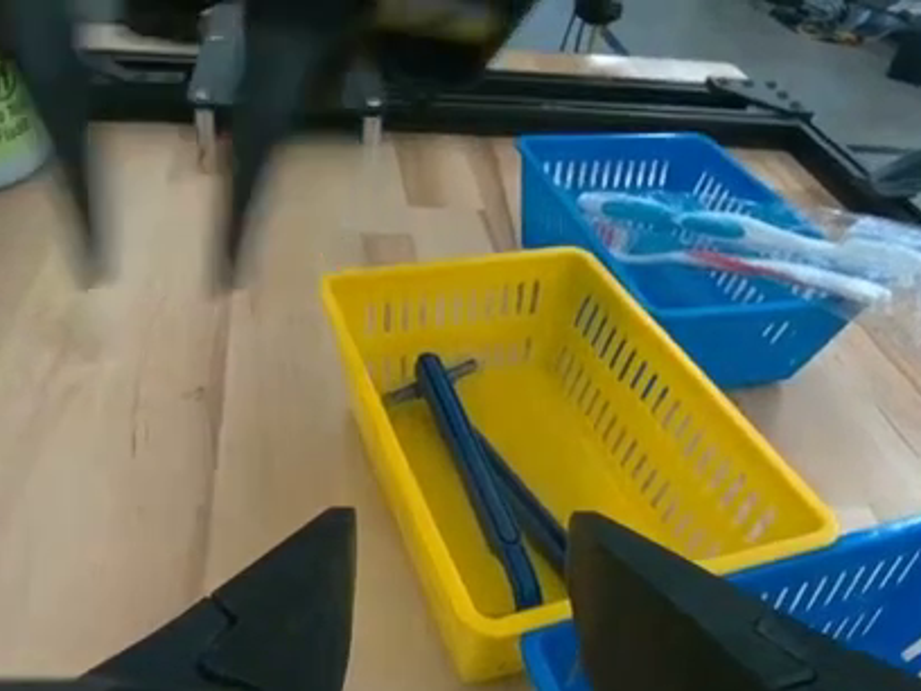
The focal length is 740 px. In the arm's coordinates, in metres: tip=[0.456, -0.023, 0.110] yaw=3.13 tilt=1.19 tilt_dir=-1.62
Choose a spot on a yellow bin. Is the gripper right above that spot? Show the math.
Yellow bin: pixel (621, 436)
Spot straight below the gripper: below the image
Gap right in the image: about 0.078 m
Gap up in the image: about 0.130 m
Image right, in the arm's axes = (cos(yaw), sin(yaw)) = (cos(3.13), sin(3.13)) = (-1.000, 0.012)
Image up, in the arm's axes = (-sin(yaw), cos(yaw)) = (-0.012, -1.000)
Move = gap right * image right + gap up * image up = 0.078 * (-1.000, 0.012) + 0.130 * (-0.012, -1.000) = (-0.080, -0.129) m
Goal = tip + move = (0.456, -0.023) + (-0.080, -0.129) = (0.376, -0.152) m
Distance to move = sqrt((-0.080)^2 + (-0.129)^2) = 0.152 m
Lined up (within 0.02 m)? 0.152 >= 0.02, so no
